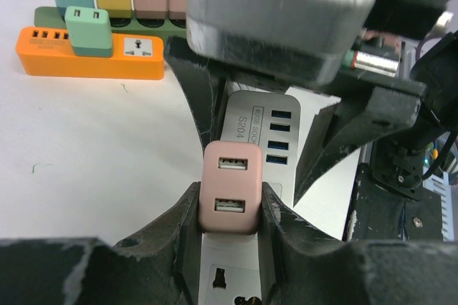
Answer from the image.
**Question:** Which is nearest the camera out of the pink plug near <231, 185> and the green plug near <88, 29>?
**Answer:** The nearer one is the pink plug.

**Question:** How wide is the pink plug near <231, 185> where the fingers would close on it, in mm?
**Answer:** About 25 millimetres across.

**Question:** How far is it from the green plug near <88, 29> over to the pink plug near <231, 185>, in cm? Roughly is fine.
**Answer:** 27 centimetres or so.

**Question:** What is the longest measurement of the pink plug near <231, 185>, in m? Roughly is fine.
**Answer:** It comes to about 0.04 metres.

